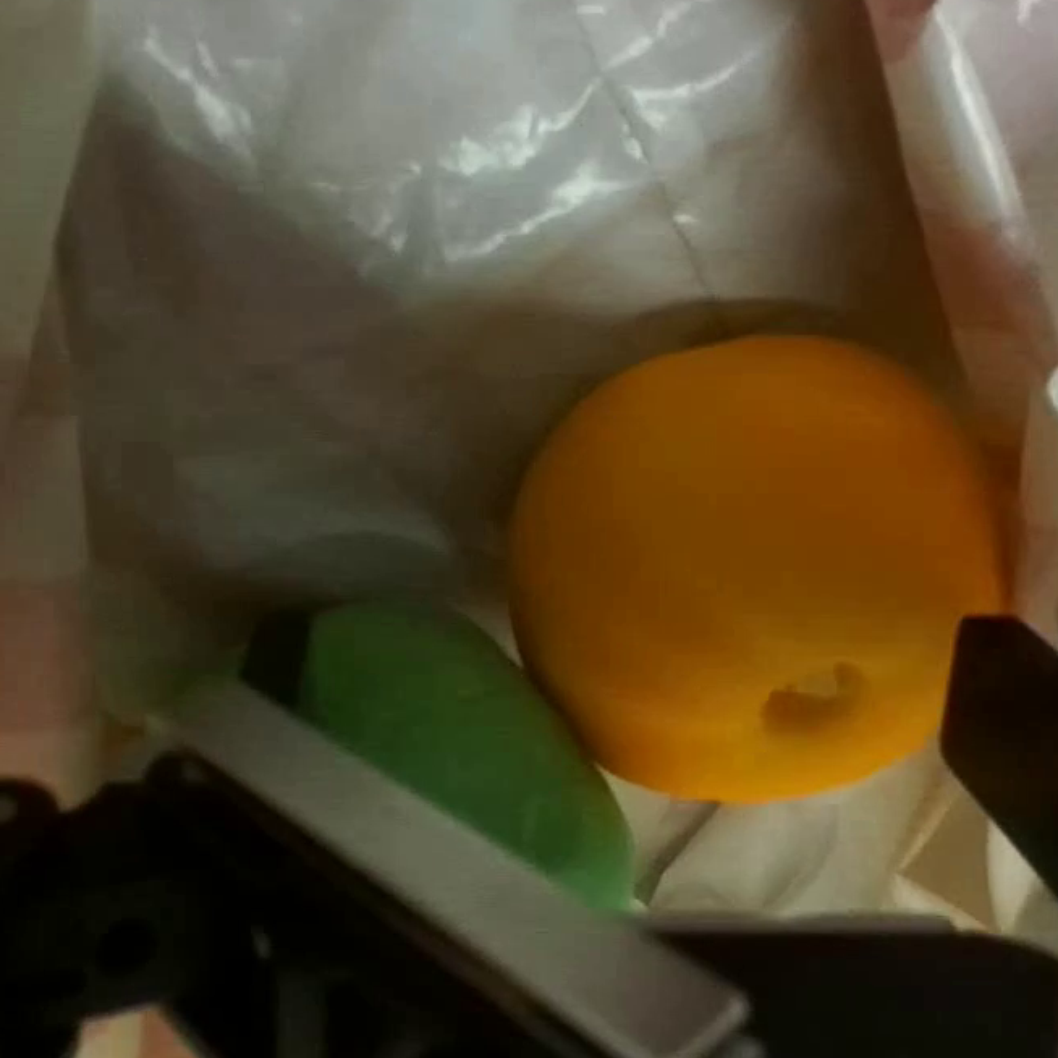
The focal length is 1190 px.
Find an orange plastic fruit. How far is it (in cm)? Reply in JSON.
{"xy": [744, 545], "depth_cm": 16.5}
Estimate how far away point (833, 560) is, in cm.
16.5
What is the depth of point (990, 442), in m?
0.190
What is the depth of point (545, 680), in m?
0.184
